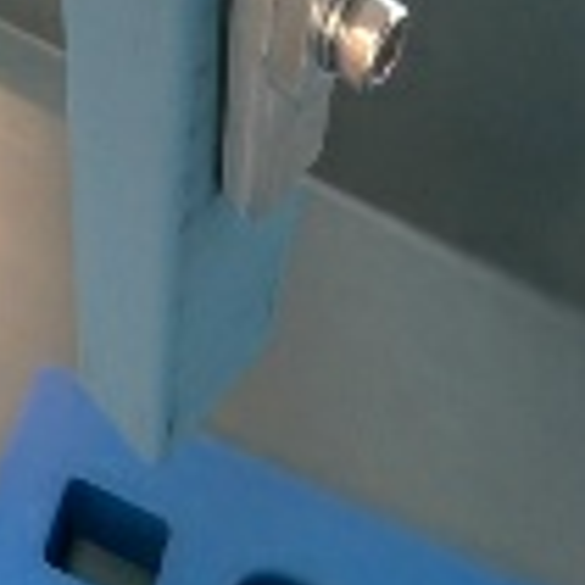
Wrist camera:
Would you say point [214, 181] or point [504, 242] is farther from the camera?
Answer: point [504, 242]
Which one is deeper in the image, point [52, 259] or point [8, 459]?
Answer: point [52, 259]
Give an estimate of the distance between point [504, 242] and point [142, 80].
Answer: about 35.4cm
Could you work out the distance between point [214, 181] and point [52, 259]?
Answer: about 30.3cm
